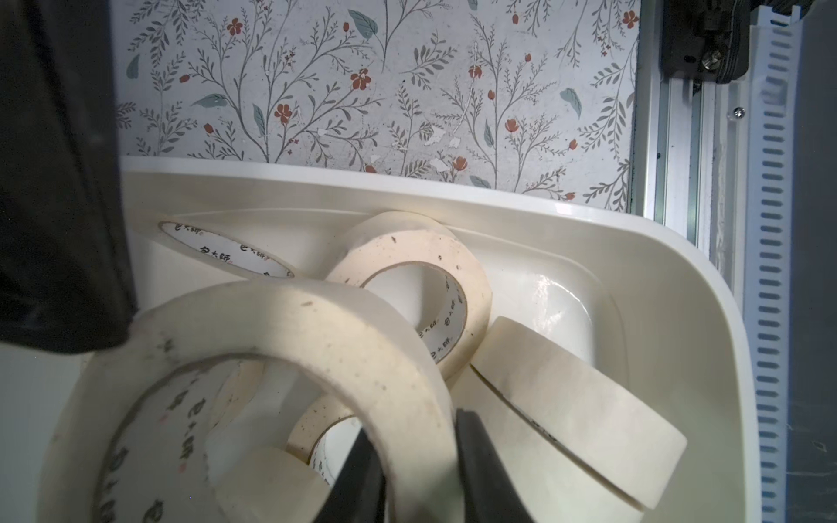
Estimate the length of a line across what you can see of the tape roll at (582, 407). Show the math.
True size ≈ 3.7 cm
Opposite edges: (555, 439), (604, 375)
Apparent size = √((604 - 555)² + (439 - 375)²) = 81 px
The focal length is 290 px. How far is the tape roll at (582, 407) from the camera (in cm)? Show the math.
Depth = focal length · true size / apparent size = 290 · 3.7 / 81 = 13.2 cm
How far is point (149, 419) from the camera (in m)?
0.081
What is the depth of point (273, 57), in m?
0.268
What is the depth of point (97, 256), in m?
0.062
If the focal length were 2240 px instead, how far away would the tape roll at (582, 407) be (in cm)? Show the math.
Depth = focal length · true size / apparent size = 2240 · 3.7 / 81 = 102.3 cm
